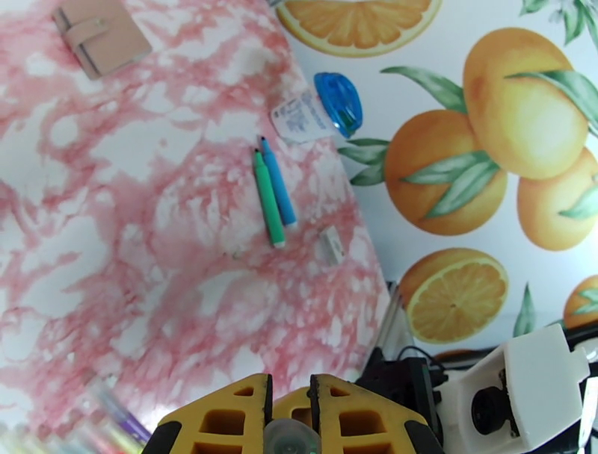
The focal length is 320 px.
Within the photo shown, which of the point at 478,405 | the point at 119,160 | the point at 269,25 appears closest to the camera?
the point at 478,405

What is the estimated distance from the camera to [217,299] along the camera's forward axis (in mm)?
293

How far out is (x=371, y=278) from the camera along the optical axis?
606 mm

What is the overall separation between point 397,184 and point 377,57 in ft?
0.876

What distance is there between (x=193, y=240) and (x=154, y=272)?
0.179 feet

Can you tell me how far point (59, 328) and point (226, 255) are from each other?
0.184 m

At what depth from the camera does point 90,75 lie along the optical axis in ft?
0.681

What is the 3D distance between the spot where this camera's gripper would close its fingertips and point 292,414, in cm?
4.5

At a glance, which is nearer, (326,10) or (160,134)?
(160,134)

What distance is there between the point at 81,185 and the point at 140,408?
0.180 m

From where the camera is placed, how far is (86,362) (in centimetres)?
17.4

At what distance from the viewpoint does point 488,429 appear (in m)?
0.071

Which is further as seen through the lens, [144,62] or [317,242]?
[317,242]

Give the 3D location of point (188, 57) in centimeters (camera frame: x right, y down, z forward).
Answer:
(-12.3, -20.6, 31.7)

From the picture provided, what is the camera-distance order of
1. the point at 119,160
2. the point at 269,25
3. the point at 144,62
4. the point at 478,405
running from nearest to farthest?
the point at 478,405
the point at 119,160
the point at 144,62
the point at 269,25

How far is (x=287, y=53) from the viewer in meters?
0.524

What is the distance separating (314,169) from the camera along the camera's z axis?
506 millimetres

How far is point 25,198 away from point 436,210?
2.194 feet

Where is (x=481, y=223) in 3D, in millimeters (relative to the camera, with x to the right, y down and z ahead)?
(394, -16, 577)

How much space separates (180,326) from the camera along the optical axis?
252 mm

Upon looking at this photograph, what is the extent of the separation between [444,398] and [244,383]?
107 mm

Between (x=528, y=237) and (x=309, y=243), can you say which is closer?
(x=309, y=243)

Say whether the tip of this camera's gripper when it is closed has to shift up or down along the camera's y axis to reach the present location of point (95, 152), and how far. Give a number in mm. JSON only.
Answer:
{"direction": "up", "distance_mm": 112}

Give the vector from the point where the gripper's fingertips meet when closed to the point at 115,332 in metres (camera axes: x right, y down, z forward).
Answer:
(-0.136, 0.028, 0.111)

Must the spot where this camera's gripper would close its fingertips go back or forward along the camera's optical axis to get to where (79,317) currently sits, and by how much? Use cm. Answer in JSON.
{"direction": "forward", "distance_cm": 8.9}

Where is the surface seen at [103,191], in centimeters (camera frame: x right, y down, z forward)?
(-15.0, -3.2, 21.6)

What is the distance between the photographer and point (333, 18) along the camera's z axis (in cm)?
53.4
